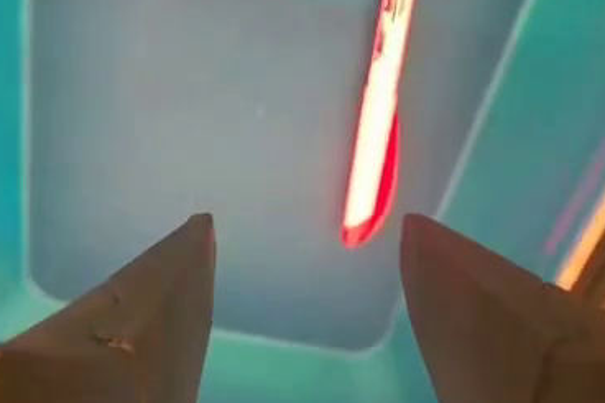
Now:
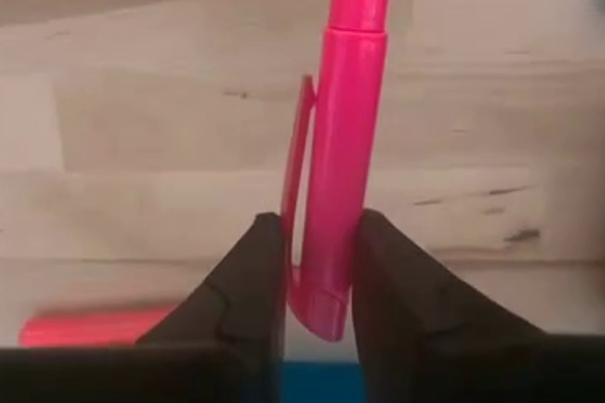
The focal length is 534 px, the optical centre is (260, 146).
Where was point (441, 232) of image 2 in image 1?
out of view
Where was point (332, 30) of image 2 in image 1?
moved
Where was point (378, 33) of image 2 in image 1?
moved
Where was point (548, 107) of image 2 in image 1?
out of view
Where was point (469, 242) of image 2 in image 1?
out of view
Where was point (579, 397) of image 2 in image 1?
on the gripper
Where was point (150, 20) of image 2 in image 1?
out of view
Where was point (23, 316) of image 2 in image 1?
out of view
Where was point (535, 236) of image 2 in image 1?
out of view
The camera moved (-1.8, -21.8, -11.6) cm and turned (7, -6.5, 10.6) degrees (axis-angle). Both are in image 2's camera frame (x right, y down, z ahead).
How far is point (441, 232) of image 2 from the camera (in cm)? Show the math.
Match in image 1: out of view, so can't triangulate
Estimated depth ~ 24.3 cm
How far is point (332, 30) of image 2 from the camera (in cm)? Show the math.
Match in image 1: it moved, so can't triangulate
Estimated depth ~ 9.3 cm
